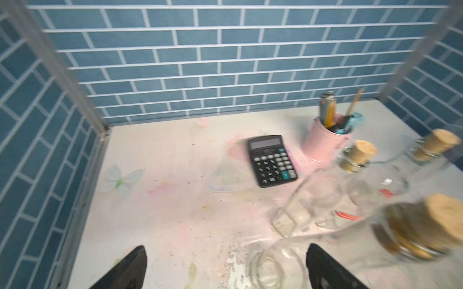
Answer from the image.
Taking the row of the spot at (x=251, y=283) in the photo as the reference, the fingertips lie above it.
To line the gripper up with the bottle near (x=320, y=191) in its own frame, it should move 13.8 cm right and 6.3 cm down.
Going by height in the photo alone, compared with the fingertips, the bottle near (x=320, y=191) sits higher.
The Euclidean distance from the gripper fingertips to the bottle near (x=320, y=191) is 19.7 cm.
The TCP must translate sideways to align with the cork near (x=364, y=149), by 15.6 cm right.
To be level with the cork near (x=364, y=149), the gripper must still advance 10.3 cm.
